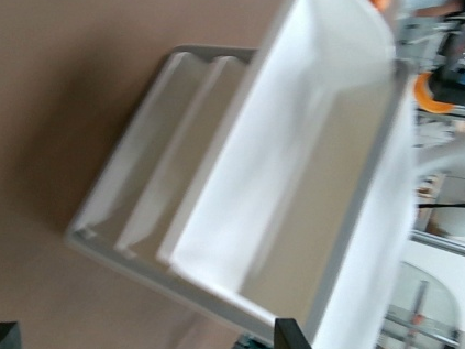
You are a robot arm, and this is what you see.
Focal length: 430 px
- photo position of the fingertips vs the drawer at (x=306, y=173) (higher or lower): Lower.
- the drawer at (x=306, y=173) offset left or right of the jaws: Right 5.5 inches.
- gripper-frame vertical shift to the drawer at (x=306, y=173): Up 1.2 inches.
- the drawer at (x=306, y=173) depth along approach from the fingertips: 10.7 inches.
